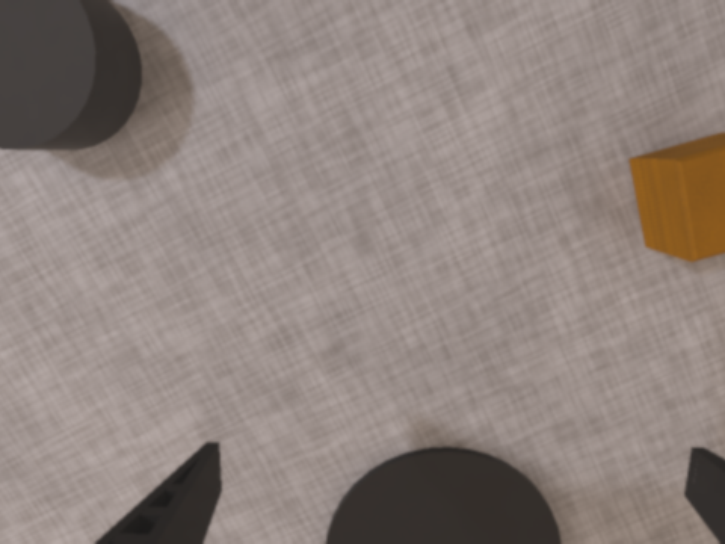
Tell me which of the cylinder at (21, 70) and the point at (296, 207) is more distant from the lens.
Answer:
the point at (296, 207)
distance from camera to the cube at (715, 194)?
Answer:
approximately 171 millimetres
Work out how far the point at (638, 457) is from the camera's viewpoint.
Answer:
approximately 225 millimetres
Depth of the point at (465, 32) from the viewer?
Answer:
approximately 194 millimetres
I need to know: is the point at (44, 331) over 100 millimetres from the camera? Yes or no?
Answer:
yes
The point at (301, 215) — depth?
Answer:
approximately 207 millimetres
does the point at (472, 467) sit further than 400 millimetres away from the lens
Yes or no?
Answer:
no
